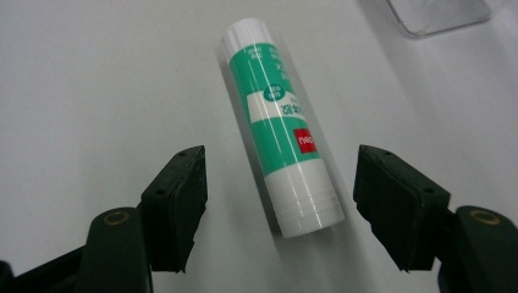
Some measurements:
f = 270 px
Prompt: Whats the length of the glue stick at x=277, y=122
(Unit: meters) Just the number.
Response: 0.095

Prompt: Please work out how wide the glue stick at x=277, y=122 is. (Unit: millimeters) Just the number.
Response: 22

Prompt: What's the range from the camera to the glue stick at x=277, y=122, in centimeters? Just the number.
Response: 10.6

